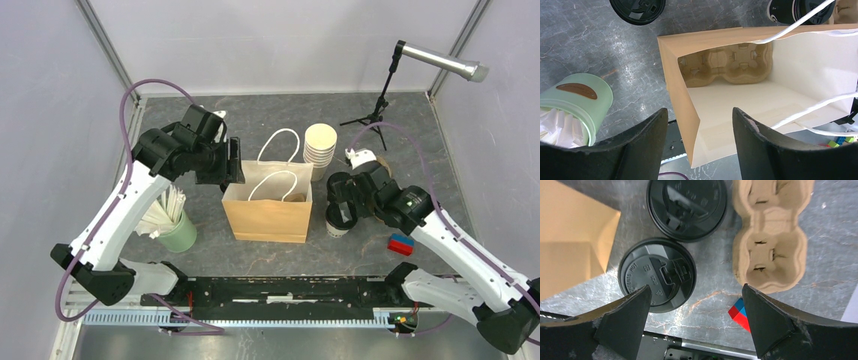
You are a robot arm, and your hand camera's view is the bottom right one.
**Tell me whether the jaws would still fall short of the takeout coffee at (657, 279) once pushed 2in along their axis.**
No.

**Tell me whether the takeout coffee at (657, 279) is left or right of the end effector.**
left

